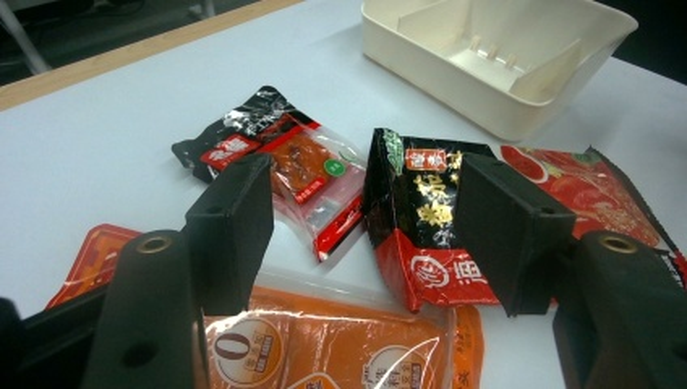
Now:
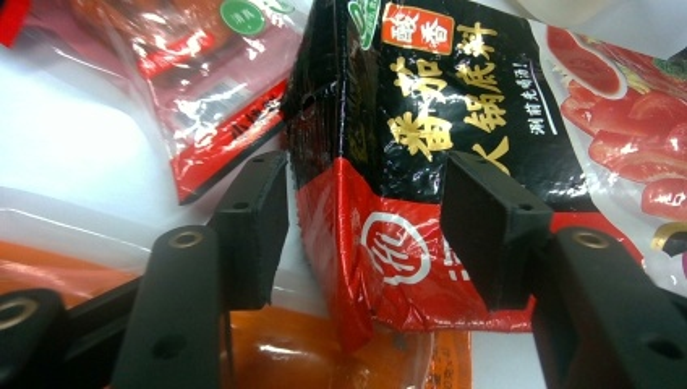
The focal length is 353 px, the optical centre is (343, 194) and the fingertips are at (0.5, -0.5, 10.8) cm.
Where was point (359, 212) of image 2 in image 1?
[409, 255]
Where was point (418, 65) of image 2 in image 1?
[429, 178]
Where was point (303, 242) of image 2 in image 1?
[382, 275]
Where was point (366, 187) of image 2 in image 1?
[410, 243]
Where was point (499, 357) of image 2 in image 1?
[501, 333]
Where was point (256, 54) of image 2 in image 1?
[342, 185]
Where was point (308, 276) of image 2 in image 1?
[387, 293]
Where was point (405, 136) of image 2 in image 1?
[427, 216]
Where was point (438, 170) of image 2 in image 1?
[446, 232]
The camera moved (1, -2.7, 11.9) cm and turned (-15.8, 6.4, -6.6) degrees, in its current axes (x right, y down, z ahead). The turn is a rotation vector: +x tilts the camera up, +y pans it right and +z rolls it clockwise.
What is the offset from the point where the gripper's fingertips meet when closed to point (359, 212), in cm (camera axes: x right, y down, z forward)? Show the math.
Same point in image 1: (409, 255)
Lens distortion: small
Corrected for the turn = (409, 255) rotated by (15.8, -6.4, 6.6) degrees = (367, 162)
Parallax in y = 162 - 212 = -50 px
Pixels from centre = 162 - 194 = -32 px
Depth = (focal length × move down - pixels from centre × move ahead) / parallax = (353 × (-2.7) - (-32) × 11.9) / (-50) = (-953.1 - (-380.8)) / (-50) = -572.3 / (-50) = 11.4 cm
Right of the camera = (x - centre x) × depth / focal length = (359 - 343) × 11.4 / 353 = 0.5 cm
Down from the camera = (y - centre y) × depth / focal length = (212 - 194) × 11.4 / 353 = 0.6 cm
Offset = (right, down, depth) - fingertips = (0.5, 0.6, 11.4) - (0.5, -0.5, 10.8) = (0.0, 1.1, 0.6) cm
Would closing now pinch that exact spot? maybe
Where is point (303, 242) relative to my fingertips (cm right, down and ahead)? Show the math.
Same point in image 1: (382, 275)
Lens distortion: small
Corrected for the turn = (382, 275) rotated by (15.8, -6.4, 6.6) degrees = (338, 178)
Parallax in y = 178 - 242 = -64 px
Pixels from centre = 178 - 194 = -16 px
Depth = (focal length × move down - pixels from centre × move ahead) / parallax = (353 × (-2.7) - (-16) × 11.9) / (-64) = (-953.1 - (-190.4)) / (-64) = -762.7 / (-64) = 11.9 cm
Right of the camera = (x - centre x) × depth / focal length = (303 - 343) × 11.9 / 353 = -1.3 cm
Down from the camera = (y - centre y) × depth / focal length = (242 - 194) × 11.9 / 353 = 1.6 cm
Offset = (right, down, depth) - fingertips = (-1.3, 1.6, 11.9) - (0.5, -0.5, 10.8) = (-1.8, 2.1, 1.1) cm
Would closing now pinch that exact spot? no
